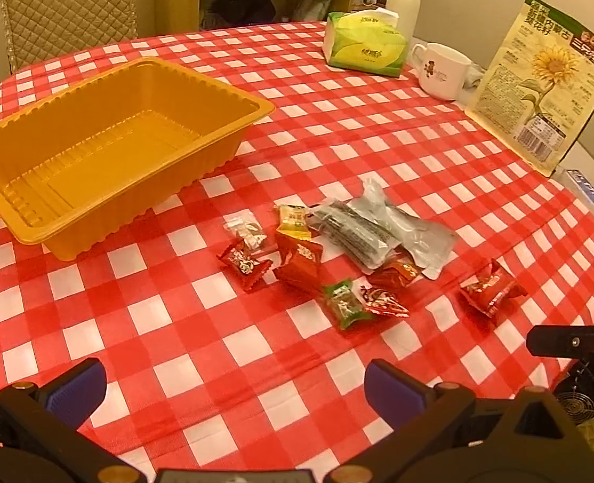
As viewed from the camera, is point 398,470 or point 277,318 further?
point 277,318

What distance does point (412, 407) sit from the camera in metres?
0.105

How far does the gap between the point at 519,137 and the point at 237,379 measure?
0.587m

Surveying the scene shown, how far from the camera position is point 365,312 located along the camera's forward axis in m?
0.307

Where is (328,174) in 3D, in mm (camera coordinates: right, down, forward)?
(36, -74, 438)

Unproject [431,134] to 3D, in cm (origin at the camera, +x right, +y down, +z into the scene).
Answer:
(20.1, -15.6, 55.0)

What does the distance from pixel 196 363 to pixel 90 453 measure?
0.218 meters

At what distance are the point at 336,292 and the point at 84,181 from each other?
278mm

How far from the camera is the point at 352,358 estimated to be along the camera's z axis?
0.952 ft

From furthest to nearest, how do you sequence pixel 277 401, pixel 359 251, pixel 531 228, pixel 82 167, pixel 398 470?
pixel 531 228
pixel 82 167
pixel 359 251
pixel 277 401
pixel 398 470

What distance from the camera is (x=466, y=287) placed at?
13.79 inches

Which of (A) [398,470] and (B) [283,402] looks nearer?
(A) [398,470]

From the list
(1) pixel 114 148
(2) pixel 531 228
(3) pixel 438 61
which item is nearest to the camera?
(1) pixel 114 148

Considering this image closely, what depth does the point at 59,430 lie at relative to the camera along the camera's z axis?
0.211 ft

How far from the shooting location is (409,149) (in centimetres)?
50.9

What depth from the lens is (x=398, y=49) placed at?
63.2 cm

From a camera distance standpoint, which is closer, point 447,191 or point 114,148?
point 114,148

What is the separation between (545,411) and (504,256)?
1.212 ft

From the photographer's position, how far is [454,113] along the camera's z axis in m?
0.625

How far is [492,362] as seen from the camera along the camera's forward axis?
31.4 cm

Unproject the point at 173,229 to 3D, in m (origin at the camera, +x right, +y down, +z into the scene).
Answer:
(-0.110, -0.012, 0.346)

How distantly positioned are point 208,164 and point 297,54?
407mm

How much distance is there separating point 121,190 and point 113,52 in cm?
48.5
